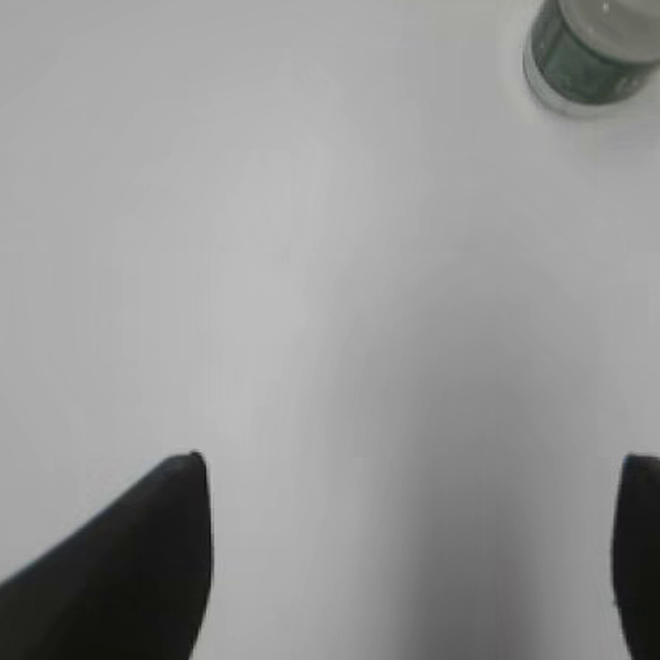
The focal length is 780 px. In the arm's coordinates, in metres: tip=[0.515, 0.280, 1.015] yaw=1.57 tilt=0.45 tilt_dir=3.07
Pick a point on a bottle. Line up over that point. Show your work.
Bottle: at (625, 5)
Where the gripper would land: (382, 414)
Offset right in the picture ≈ 0.079 m
Offset up in the picture ≈ 0.145 m
Picture right, in the arm's axes = (cos(yaw), sin(yaw)) = (cos(1.57), sin(1.57)) = (0.001, 1.000)
Picture up, in the arm's axes = (-sin(yaw), cos(yaw)) = (-1.000, 0.001)
Move = offset right · picture right + offset up · picture up = 0.079 · (0.001, 1.000) + 0.145 · (-1.000, 0.001) = (-0.145, 0.079) m
Target = tip + move = (0.515, 0.280) + (-0.145, 0.079) = (0.370, 0.359) m
Distance to move = √((-0.145)² + 0.079²) = 0.165 m
Lined up before moving (within 0.02 m)? 0.165 ≥ 0.02, so no
